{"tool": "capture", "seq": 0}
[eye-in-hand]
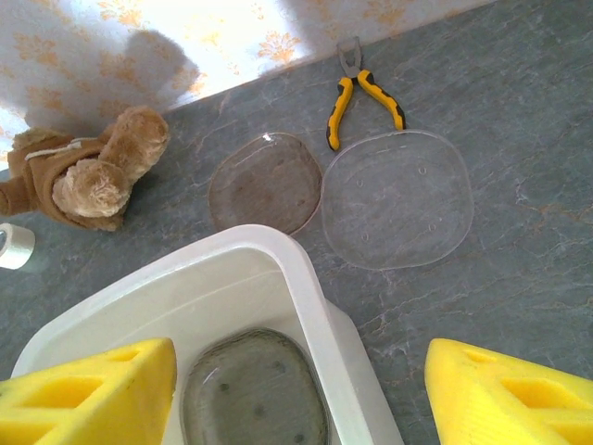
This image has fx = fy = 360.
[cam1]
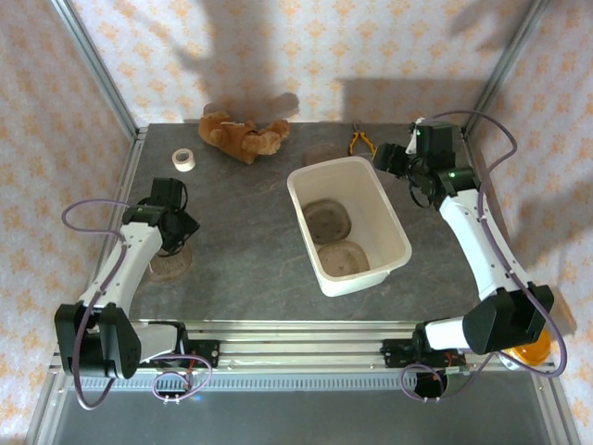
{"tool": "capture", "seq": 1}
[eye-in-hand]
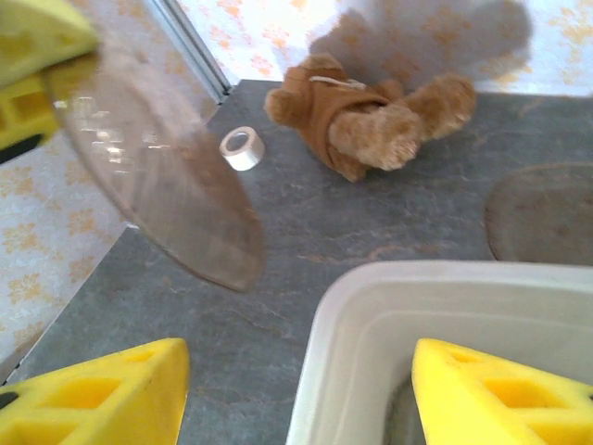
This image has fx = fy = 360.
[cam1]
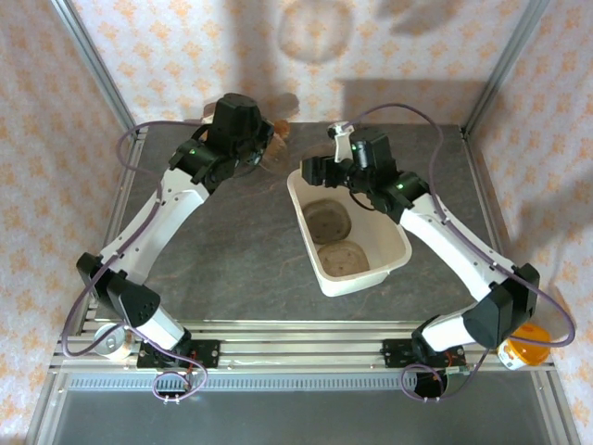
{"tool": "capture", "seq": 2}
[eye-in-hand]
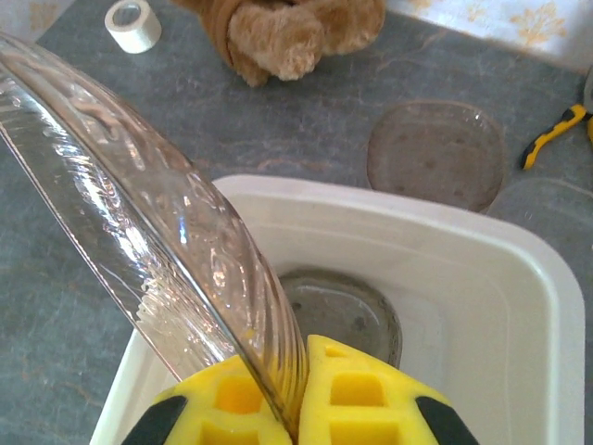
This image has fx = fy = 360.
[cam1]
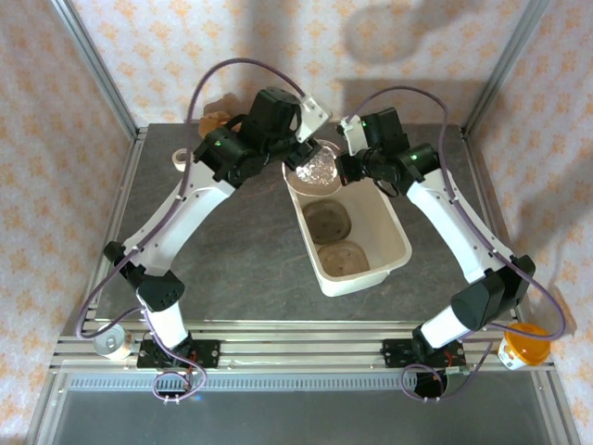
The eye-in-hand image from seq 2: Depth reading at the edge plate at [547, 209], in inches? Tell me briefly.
Approximately 15 inches.

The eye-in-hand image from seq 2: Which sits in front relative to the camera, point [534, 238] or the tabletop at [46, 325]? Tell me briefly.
Point [534, 238], I think.

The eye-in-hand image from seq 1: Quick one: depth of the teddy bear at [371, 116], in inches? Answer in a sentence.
Its depth is about 15 inches.

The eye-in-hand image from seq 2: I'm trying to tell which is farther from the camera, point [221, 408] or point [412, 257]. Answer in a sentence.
Point [412, 257], it's more distant.

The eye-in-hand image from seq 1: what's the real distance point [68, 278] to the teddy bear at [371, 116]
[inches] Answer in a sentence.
They're about 24 inches apart.

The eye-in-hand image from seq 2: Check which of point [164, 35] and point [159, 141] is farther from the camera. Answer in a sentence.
I'd go with point [164, 35].

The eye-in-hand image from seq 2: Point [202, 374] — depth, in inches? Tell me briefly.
Depth: 3 inches.

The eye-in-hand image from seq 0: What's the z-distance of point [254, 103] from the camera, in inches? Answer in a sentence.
Point [254, 103] sits about 20 inches away.

